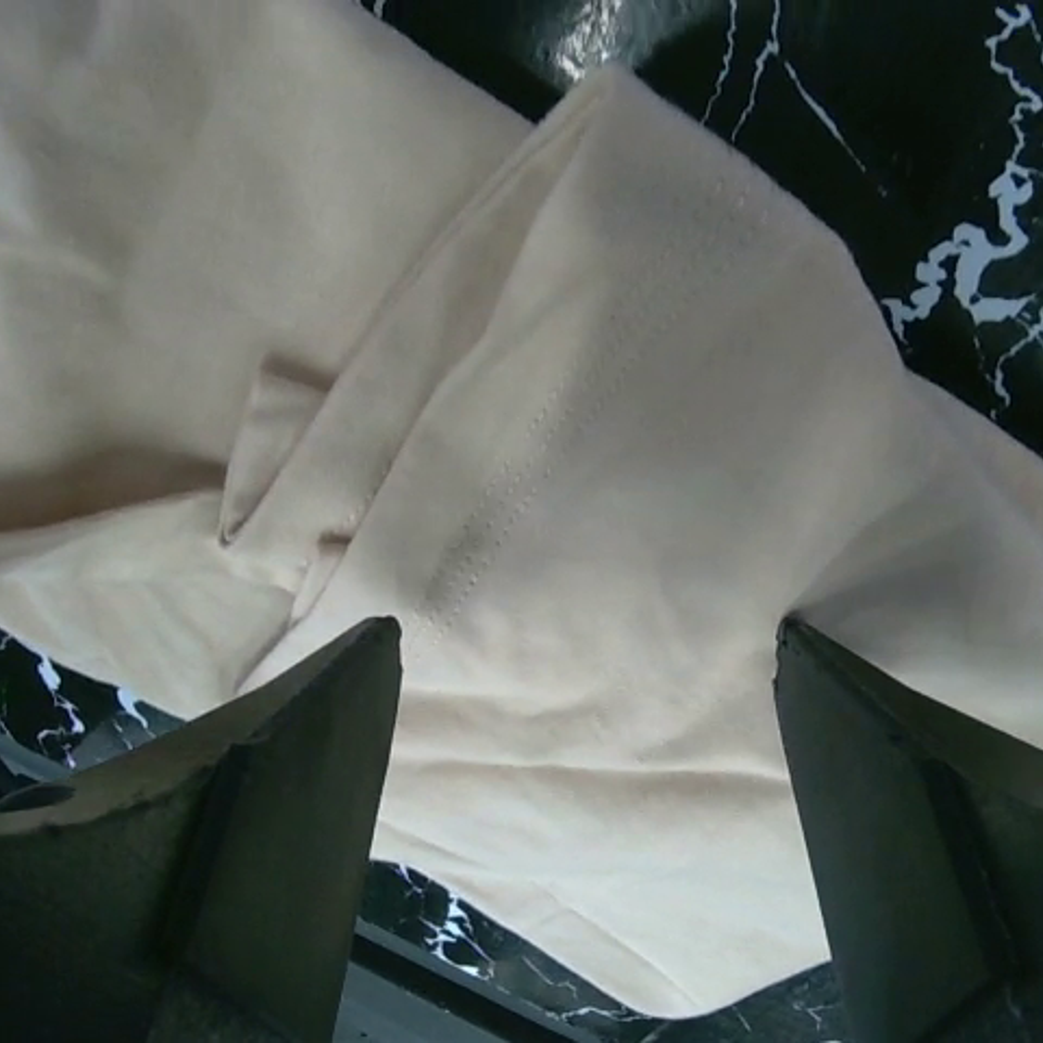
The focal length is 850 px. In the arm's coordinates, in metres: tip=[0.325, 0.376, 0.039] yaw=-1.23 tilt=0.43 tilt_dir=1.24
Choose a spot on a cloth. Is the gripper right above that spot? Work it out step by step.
Cloth: pixel (285, 346)
Spot straight below the gripper: (588, 626)
Gap right in the image: about -0.051 m
Gap up in the image: about 0.048 m
Image right, in the arm's axes = (cos(yaw), sin(yaw)) = (cos(-1.23), sin(-1.23)) = (0.334, -0.942)
Image up, in the arm's axes = (-sin(yaw), cos(yaw)) = (0.942, 0.334)
Move = gap right * image right + gap up * image up = -0.051 * (0.334, -0.942) + 0.048 * (0.942, 0.334) = (0.028, 0.064) m
New position = tip + move = (0.325, 0.376) + (0.028, 0.064) = (0.353, 0.440) m
Length of the move = sqrt(0.028^2 + 0.064^2) = 0.070 m
Lined up (within 0.02 m)? 0.070 >= 0.02, so no
